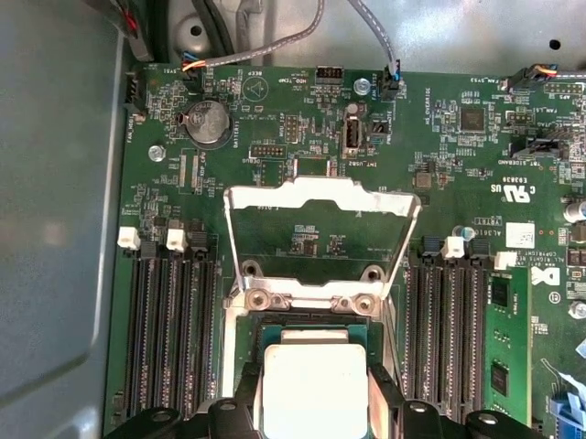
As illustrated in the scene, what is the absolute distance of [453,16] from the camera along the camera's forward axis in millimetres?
186

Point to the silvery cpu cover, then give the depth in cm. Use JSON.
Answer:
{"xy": [320, 190], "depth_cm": 10.8}

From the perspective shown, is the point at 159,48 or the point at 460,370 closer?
the point at 460,370

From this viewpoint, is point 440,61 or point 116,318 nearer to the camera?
point 116,318

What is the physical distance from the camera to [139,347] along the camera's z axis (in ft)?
0.528

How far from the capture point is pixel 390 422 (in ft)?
0.349

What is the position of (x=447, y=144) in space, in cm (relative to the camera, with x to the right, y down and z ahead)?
(7.1, -3.7, 16.7)

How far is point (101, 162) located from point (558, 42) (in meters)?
0.231

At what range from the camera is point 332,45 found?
0.186m

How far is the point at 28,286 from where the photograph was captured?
11.7 cm

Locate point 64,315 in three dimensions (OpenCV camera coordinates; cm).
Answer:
(-8.7, 3.5, 13.6)

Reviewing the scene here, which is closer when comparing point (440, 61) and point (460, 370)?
point (460, 370)

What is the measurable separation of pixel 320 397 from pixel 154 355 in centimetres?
7.6

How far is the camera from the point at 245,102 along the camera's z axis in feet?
0.557

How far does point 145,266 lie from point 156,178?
1.61 inches

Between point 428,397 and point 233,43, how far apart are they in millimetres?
196

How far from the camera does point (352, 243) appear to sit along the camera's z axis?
0.540 ft

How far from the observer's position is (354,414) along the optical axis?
140 mm
